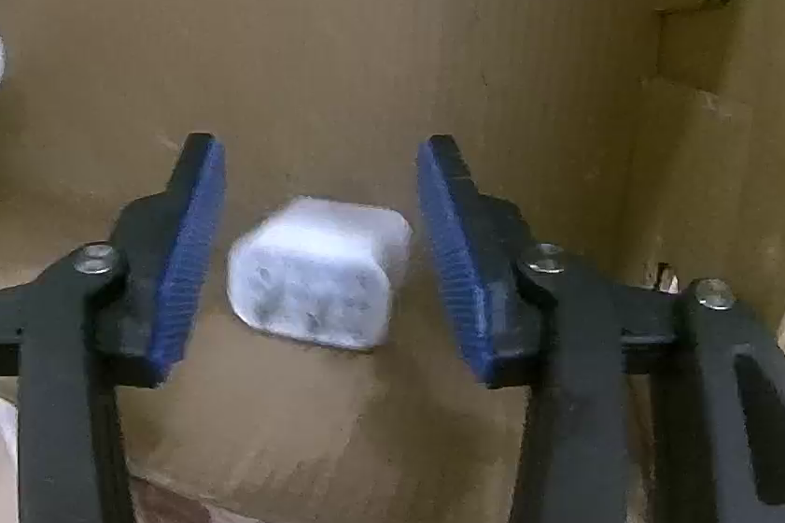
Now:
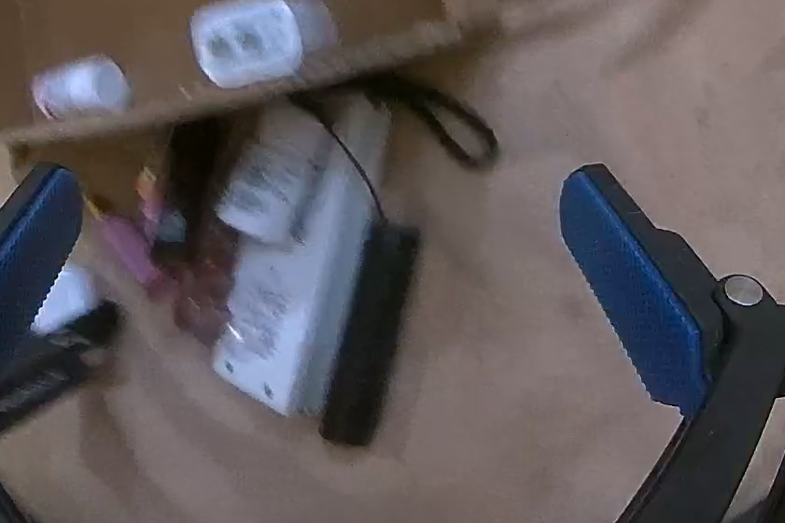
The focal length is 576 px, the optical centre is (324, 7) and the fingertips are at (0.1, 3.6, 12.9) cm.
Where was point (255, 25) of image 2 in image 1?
[329, 281]
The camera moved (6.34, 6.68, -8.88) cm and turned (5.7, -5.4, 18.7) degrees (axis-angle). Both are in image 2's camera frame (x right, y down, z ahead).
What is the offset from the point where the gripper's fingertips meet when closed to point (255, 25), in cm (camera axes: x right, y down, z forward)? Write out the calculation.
Match in image 1: (329, 281)
Lens distortion: significant, but it mostly cancels in the depth
With the camera's turn undone = (329, 281) rotated by (-5.7, 5.4, -18.7) degrees = (488, 332)
Shift in y = 332 - 25 = 307 px
Pixels from centre = 332 - 7 = 325 px
Depth = (focal length · move down - pixels from centre · move ahead) / shift = (576 · 6.68 - 325 · (-8.88)) / 307 = (3847.68 - (-2886)) / 307 = 6733.68 / 307 = 21.9 cm
Right of the camera = (x - centre x) · depth / focal length = (255 - 324) · 21.9 / 576 = -2.6 cm
Down from the camera = (y - centre y) · depth / focal length = (25 - 7) · 21.9 / 576 = 0.7 cm
From the fingertips = (right, down, depth) - fingertips = (-2.6, 0.7, 21.9) - (0.1, 3.6, 12.9) = (-2.7, -2.9, 9.0) cm
Between the fingers? no
